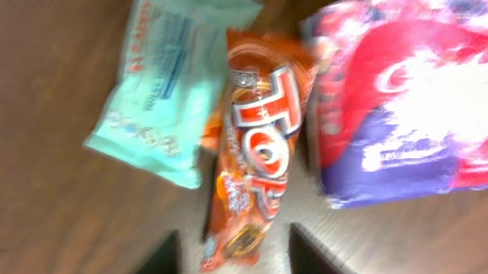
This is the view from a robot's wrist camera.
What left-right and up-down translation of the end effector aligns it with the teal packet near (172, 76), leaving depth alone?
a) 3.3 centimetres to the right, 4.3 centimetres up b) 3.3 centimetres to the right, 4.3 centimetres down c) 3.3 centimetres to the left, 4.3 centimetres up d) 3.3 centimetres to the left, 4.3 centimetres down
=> c
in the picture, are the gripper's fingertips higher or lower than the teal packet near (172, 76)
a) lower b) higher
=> a
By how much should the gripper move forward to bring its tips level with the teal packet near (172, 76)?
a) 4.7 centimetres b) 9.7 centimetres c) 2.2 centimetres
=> b
